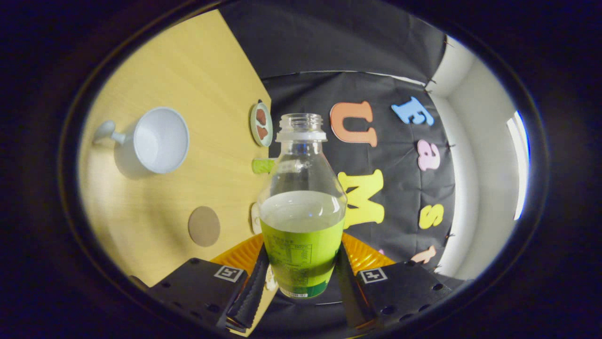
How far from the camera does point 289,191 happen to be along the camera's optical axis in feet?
0.30

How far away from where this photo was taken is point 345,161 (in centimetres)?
76.3

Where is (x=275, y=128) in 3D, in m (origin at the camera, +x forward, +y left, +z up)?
(0.766, 0.157, 0.266)

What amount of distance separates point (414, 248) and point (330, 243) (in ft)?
3.59

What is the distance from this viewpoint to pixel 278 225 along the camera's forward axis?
0.09 m

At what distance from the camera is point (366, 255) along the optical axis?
90 mm

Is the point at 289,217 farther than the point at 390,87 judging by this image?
No

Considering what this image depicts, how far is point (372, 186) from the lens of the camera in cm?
75.8

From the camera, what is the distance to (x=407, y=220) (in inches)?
28.74

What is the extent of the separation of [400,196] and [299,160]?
0.88 m

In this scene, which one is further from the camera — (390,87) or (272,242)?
(390,87)

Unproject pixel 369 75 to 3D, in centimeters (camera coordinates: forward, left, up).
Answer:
(79.5, -46.8, 80.9)

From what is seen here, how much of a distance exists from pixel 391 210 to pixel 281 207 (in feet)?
2.81

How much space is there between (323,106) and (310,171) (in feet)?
2.68

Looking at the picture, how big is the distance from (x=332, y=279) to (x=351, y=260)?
0.90 metres

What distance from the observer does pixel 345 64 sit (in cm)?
71.5

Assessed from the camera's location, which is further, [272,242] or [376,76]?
[376,76]

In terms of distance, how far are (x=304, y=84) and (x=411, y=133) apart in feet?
2.56

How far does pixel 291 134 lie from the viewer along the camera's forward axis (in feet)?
0.31

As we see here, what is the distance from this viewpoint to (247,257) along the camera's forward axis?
0.294 ft

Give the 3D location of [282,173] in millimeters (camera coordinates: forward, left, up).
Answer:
(96, 15, -1)
